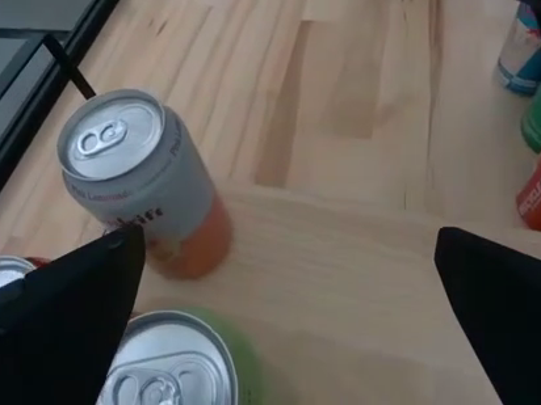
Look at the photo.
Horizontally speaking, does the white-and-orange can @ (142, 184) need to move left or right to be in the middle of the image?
Right.
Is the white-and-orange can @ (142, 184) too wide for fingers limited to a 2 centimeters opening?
Yes.
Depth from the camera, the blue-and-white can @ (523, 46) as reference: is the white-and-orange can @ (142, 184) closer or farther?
Closer.
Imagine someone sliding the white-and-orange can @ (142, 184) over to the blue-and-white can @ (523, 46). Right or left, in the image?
Right.
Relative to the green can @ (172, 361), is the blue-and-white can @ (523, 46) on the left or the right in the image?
Right.
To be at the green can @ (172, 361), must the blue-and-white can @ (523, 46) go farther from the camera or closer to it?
Closer.
